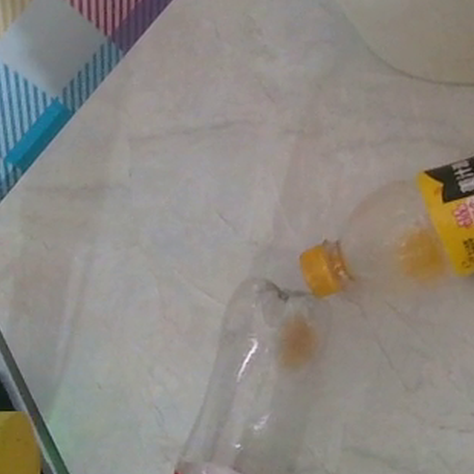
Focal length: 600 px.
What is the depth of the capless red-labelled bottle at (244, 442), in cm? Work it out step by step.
Physical span ≈ 6.4 cm
Edges: (193, 426), (295, 458)
Apparent span = √((295 − 193)² + (458 − 426)²) = 107 px
Distance = focal length × physical span / apparent span = 600 × 6.4 / 107 = 35.9 cm
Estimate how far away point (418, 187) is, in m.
0.32
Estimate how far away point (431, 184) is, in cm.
31.7
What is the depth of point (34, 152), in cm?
67.0
